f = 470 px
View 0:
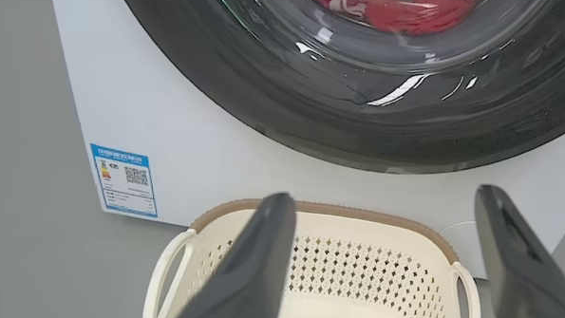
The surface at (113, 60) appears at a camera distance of 49.5 cm.
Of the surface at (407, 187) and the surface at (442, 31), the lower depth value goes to the surface at (442, 31).
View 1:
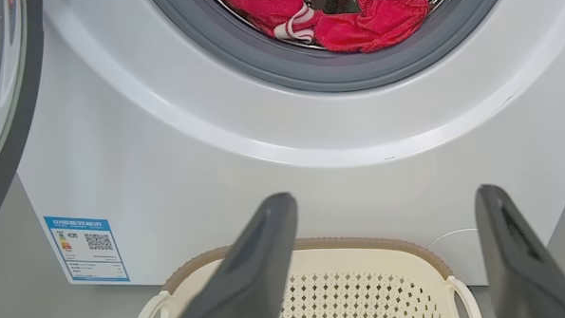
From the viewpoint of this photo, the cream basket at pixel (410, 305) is 51.8 cm away.
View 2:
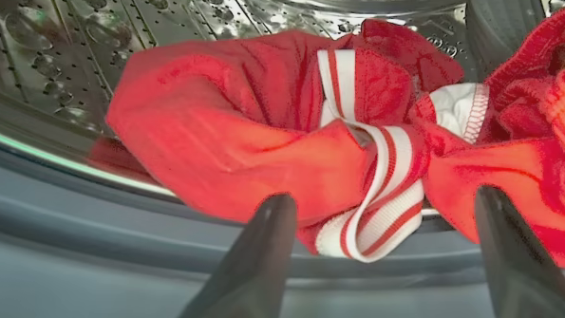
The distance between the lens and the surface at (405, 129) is 16.0 cm.
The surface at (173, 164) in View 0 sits 57.4 cm from the camera.
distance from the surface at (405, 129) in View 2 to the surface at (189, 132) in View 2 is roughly 7.1 cm
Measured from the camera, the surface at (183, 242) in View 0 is 51.3 cm away.
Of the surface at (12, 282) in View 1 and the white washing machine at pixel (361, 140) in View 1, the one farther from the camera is the surface at (12, 282) in View 1.
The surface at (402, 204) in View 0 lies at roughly 54.2 cm from the camera.
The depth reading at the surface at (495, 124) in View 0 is 38.7 cm.
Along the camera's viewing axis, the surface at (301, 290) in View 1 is 53.6 cm out.
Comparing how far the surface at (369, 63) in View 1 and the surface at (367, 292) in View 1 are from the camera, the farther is the surface at (367, 292) in View 1.
